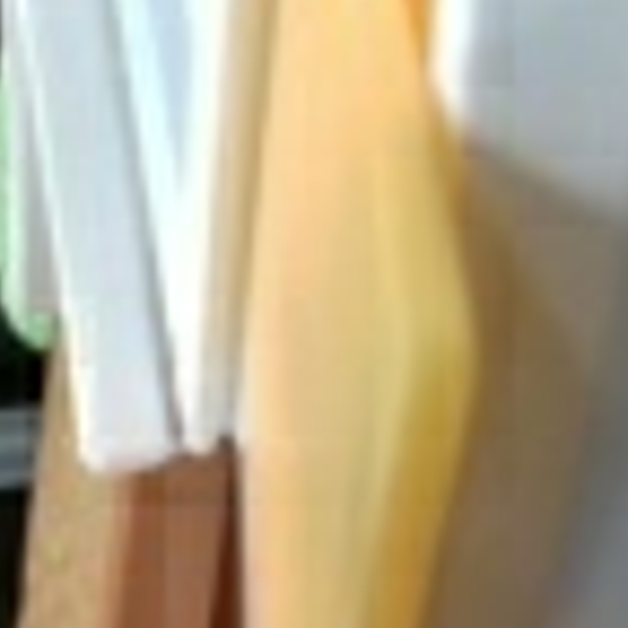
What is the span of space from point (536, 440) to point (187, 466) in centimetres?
9.0

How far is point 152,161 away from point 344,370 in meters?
0.093

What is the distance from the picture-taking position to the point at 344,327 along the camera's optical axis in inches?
2.78

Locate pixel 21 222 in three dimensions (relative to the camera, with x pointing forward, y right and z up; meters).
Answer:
(0.218, -0.048, 0.015)

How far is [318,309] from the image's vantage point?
8.2 centimetres

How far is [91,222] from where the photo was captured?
0.156m

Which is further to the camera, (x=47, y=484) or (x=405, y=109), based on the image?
(x=47, y=484)

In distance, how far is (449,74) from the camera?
67 millimetres

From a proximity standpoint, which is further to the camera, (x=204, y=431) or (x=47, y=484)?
(x=47, y=484)

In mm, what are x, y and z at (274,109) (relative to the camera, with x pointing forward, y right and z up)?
(112, -3, 18)

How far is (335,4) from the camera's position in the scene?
0.079 meters

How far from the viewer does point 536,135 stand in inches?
2.58

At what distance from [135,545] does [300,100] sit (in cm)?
8.1

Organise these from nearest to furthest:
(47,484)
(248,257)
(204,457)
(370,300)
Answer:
(370,300)
(248,257)
(204,457)
(47,484)

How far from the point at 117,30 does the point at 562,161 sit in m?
0.109

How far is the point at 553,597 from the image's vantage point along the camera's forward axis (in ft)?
0.271

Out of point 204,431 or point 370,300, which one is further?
point 204,431

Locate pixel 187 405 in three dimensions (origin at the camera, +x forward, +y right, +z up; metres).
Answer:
(0.145, -0.014, -0.010)

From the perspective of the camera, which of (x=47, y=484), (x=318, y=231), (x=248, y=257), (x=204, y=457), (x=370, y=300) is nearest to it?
(x=370, y=300)

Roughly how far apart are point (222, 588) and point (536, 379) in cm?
10.4

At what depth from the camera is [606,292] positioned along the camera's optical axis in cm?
6.9

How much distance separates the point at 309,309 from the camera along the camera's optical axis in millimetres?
86

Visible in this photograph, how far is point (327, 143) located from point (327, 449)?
0.74 inches
